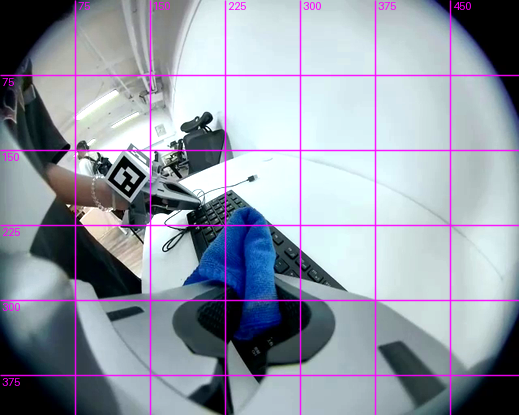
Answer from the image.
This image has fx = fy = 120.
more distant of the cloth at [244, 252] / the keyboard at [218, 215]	The keyboard.
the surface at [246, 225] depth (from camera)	11 cm.
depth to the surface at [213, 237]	20 cm.
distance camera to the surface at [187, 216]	27 cm.
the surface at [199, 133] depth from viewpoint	101 cm.
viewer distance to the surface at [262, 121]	53 cm.
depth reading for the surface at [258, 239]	10 cm.
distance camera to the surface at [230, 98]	61 cm.
